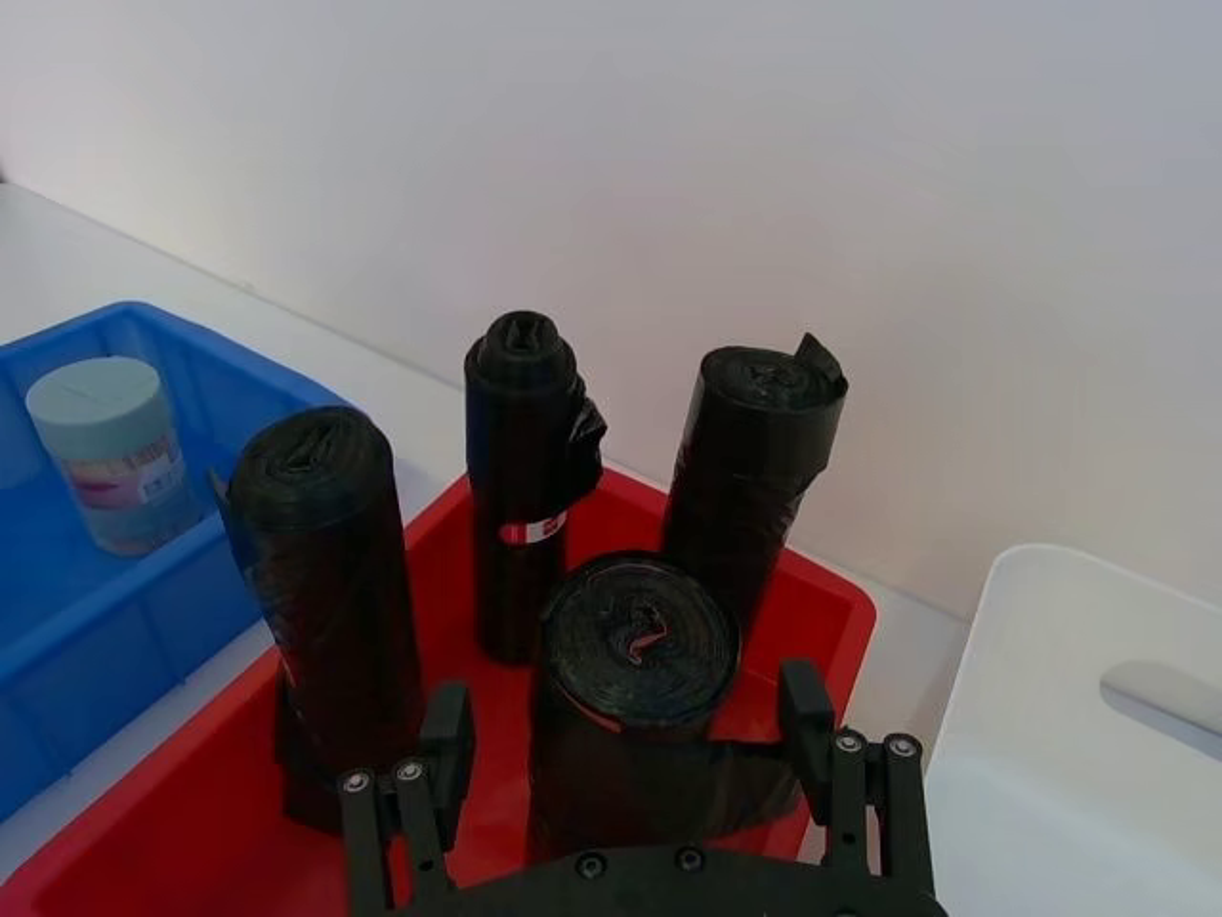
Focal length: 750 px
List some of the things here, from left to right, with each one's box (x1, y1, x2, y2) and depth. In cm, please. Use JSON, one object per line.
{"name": "blue plastic bin", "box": [0, 302, 342, 820], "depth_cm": 25.6}
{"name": "red plastic bin", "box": [0, 472, 874, 917], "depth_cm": 23.4}
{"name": "plastic jar", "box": [25, 357, 200, 556], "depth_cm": 30.8}
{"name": "black garbage bag roll", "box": [218, 407, 424, 787], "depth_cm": 17.7}
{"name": "black garbage bag roll", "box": [464, 311, 605, 663], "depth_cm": 24.7}
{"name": "black garbage bag roll", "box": [529, 552, 796, 860], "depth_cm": 15.8}
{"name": "black garbage bag roll", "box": [663, 334, 848, 638], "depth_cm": 23.1}

